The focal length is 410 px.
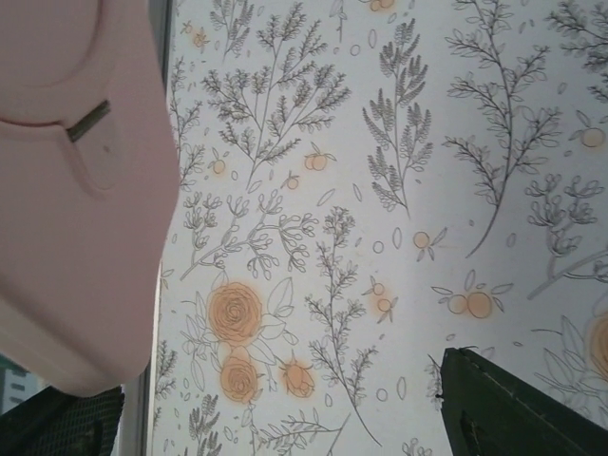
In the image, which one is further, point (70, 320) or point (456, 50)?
point (456, 50)

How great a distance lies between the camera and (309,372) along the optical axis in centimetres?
23.5

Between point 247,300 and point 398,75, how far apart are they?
0.16 m

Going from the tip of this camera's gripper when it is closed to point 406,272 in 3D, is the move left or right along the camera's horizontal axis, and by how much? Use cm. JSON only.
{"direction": "right", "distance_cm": 5.8}

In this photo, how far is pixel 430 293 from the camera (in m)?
0.22

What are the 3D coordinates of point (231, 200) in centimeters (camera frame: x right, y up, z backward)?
(-4.8, 1.8, -26.3)

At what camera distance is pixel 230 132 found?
268 millimetres

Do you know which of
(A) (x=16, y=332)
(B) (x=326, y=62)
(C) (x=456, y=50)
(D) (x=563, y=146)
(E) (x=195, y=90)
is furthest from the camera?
(E) (x=195, y=90)

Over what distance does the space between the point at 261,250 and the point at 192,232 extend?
0.05 m

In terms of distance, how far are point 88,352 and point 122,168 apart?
0.135 feet

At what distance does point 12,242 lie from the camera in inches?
2.43

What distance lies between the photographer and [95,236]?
8.3 centimetres

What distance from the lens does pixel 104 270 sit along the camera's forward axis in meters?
0.08

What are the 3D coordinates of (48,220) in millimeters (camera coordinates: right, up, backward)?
(-46, 1, -70)

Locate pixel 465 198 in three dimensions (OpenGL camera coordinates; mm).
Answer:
(82, 15, -214)

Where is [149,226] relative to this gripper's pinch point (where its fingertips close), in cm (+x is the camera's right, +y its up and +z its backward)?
(-3.6, 3.5, -1.0)

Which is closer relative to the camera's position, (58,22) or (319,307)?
(58,22)

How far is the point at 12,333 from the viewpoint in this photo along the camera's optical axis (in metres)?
0.06

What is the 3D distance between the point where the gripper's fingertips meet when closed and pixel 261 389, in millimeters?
163

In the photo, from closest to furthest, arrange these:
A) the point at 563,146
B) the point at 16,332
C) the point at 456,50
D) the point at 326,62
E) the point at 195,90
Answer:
1. the point at 16,332
2. the point at 563,146
3. the point at 456,50
4. the point at 326,62
5. the point at 195,90

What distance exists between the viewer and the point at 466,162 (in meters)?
0.21

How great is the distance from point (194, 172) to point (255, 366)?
0.13 metres

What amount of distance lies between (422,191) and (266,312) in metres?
0.11

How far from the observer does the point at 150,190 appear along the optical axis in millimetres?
104

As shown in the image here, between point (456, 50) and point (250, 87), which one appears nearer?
point (456, 50)

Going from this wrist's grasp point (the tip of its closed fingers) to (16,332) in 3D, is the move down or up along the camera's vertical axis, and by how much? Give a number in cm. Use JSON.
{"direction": "up", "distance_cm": 1.8}

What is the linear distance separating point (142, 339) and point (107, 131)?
0.158 ft
